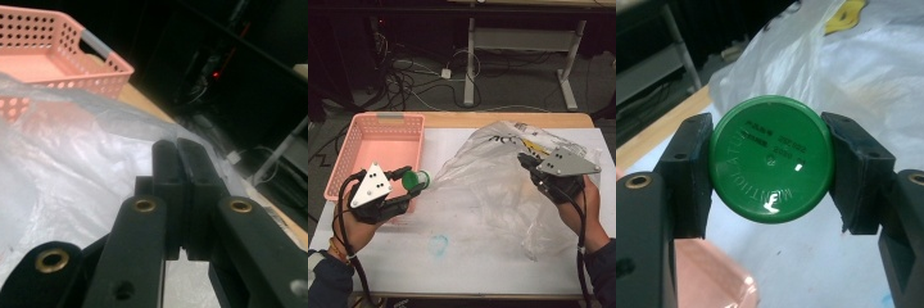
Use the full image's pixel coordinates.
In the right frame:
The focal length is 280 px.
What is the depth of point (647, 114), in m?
1.912
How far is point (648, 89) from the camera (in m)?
2.009
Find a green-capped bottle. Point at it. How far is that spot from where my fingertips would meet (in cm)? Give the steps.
Where the fingertips would meet: at (764, 142), depth: about 10.8 cm
Green-capped bottle: at (772, 158), depth: about 9.9 cm
Ahead = object depth - fingertip depth = 9.9 - 10.8 = -0.9 cm
Right of the fingertips: about 0.2 cm
Down from the fingertips: about 0.6 cm
Distance = sqrt(ahead^2 + right^2 + down^2) = sqrt((-0.9)^2 + 0.2^2 + 0.6^2) = 1.1 cm
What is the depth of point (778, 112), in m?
0.098
